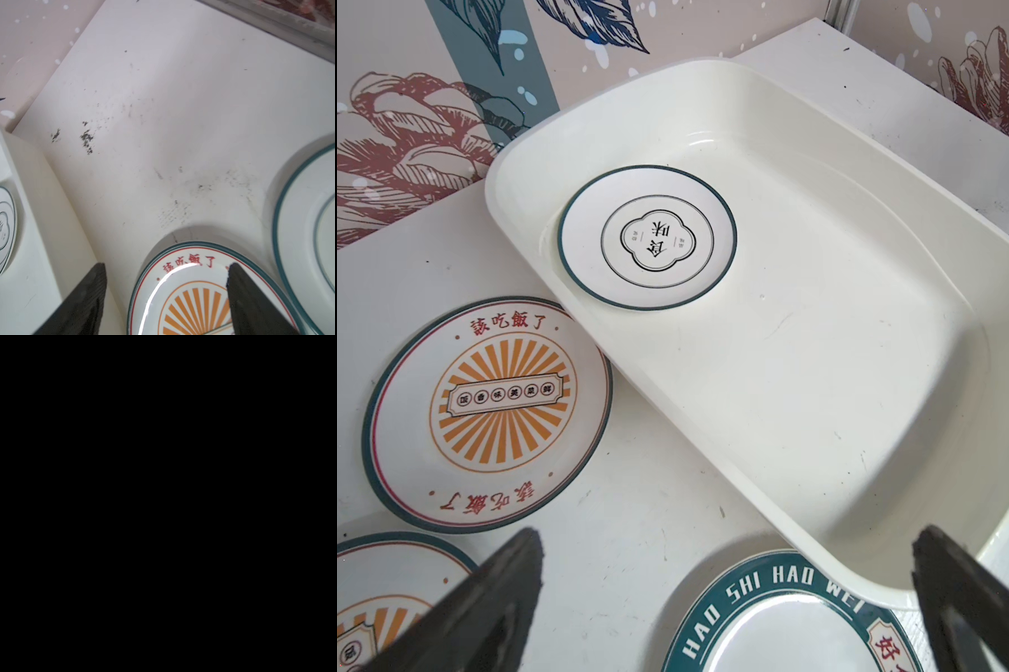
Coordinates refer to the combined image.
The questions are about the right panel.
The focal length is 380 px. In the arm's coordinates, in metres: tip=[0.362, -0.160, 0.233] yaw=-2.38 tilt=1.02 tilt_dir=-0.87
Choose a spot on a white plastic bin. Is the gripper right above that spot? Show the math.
White plastic bin: at (832, 361)
Where the gripper would land: (696, 566)
Offset right in the picture ≈ 0.126 m
Offset up in the picture ≈ 0.158 m
Picture right, in the arm's axes = (cos(yaw), sin(yaw)) = (cos(-2.38), sin(-2.38)) = (-0.724, -0.690)
Picture up, in the arm's axes = (-sin(yaw), cos(yaw)) = (0.690, -0.724)
Move = offset right × picture right + offset up × picture up = 0.126 × (-0.724, -0.690) + 0.158 × (0.690, -0.724) = (0.018, -0.201) m
Target = tip + move = (0.362, -0.160) + (0.018, -0.201) = (0.380, -0.361) m
Distance to move = √(0.018² + (-0.201)²) = 0.202 m
Lined up (within 0.02 m)? 0.202 ≥ 0.02, so no
